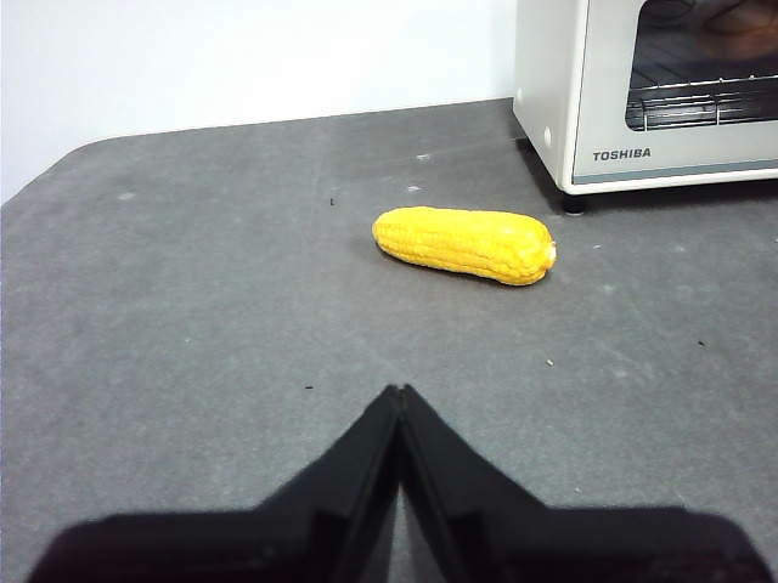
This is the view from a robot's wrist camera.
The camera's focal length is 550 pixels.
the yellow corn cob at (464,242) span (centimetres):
13
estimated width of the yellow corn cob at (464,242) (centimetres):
4
